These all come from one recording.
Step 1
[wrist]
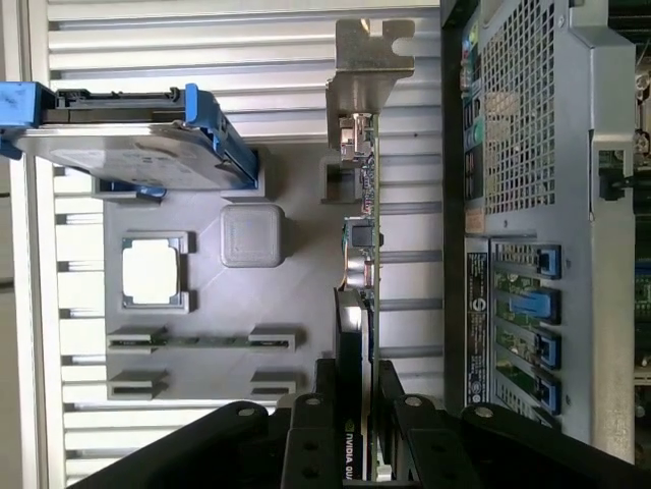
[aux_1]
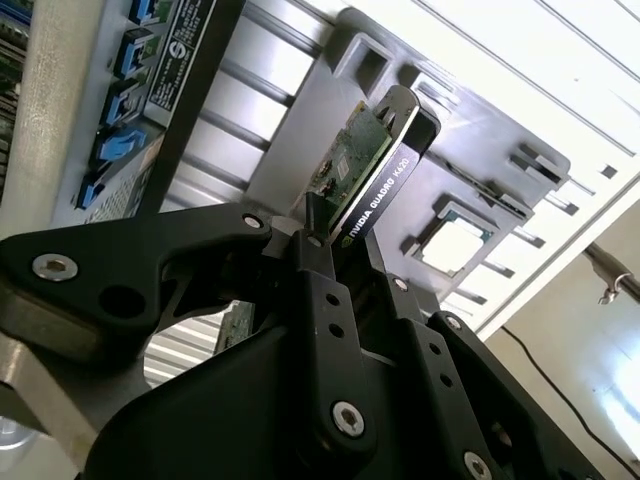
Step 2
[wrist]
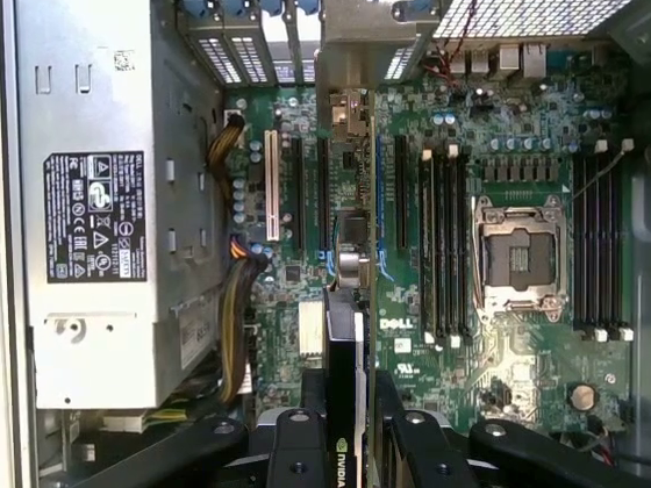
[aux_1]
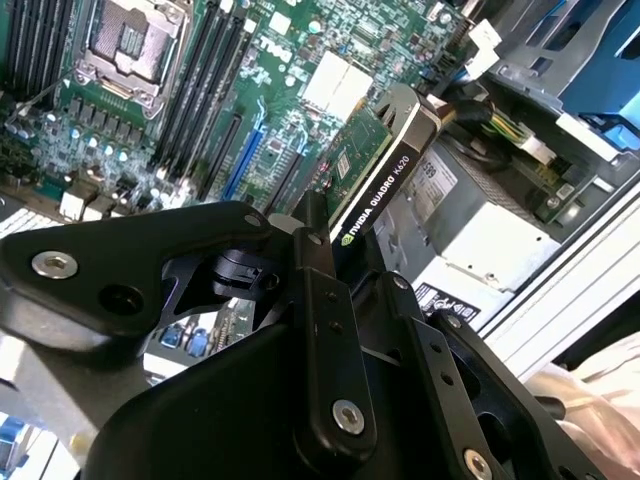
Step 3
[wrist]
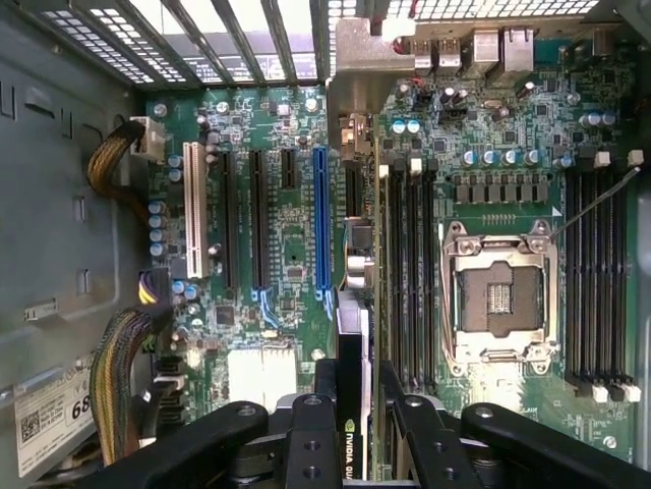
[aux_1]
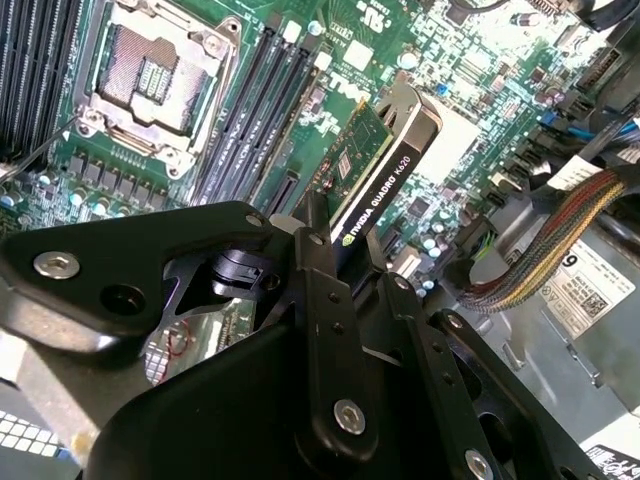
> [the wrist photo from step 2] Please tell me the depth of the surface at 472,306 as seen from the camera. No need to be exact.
0.37 m
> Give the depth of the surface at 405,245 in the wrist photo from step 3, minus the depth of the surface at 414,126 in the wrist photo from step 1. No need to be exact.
-0.06 m
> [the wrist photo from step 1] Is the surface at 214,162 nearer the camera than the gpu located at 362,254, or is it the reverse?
The gpu located at 362,254
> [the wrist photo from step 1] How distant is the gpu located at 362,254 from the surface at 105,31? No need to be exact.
0.31 m
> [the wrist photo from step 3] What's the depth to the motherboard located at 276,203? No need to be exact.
0.26 m
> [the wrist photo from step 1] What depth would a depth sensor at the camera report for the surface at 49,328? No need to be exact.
0.33 m
